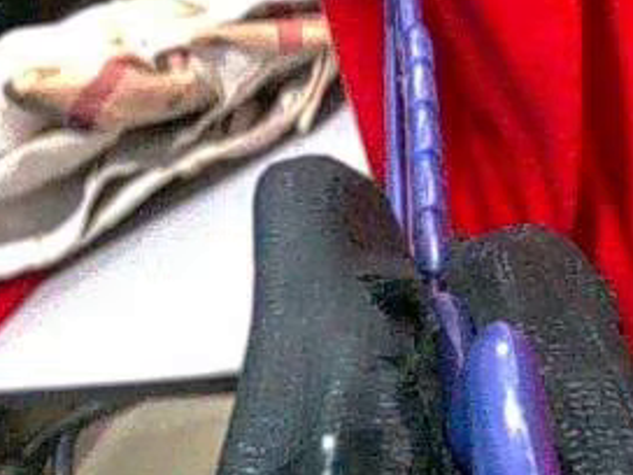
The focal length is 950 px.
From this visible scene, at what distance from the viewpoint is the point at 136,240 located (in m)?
0.654

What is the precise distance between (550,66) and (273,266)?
0.399 feet

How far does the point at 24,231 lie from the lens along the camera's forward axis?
0.666 m

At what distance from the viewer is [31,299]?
685 millimetres

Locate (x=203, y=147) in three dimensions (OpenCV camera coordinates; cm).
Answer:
(-7.9, -6.4, 66.0)

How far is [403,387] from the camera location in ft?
0.210

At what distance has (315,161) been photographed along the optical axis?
3.70 inches

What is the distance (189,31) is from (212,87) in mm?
42

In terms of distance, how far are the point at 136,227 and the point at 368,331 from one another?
2.038 ft

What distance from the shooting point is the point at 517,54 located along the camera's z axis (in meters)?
0.185

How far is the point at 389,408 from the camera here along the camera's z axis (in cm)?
6.2

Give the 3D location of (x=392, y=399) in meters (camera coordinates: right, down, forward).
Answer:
(0.005, 0.011, 0.063)

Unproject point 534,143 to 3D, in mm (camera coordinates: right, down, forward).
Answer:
(45, -19, 189)

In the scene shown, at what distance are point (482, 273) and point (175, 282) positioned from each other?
494 mm

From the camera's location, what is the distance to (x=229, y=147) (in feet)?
2.152

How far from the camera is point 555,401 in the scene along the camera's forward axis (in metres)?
0.063

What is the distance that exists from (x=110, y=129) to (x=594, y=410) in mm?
599

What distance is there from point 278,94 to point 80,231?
169mm
